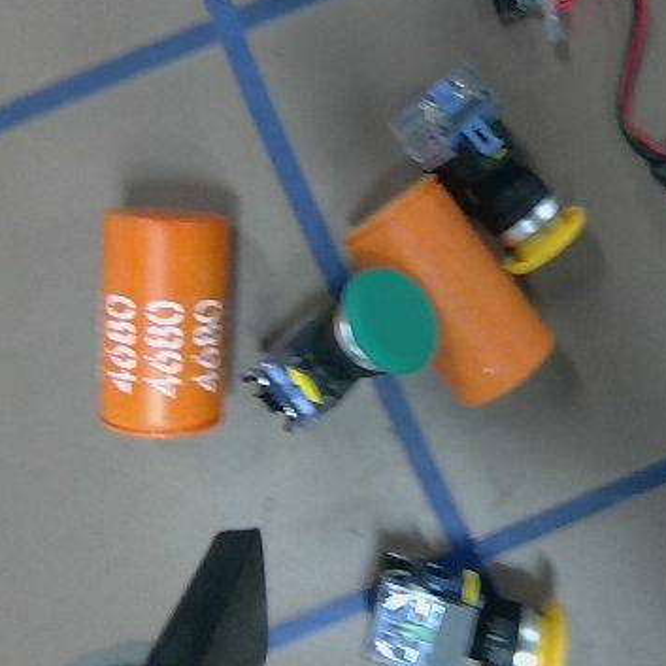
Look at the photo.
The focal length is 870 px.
Is the gap between the fingertips and the orange cylinder seen at (495, 340) smaller than 13 centimetres? (Y/N)
N
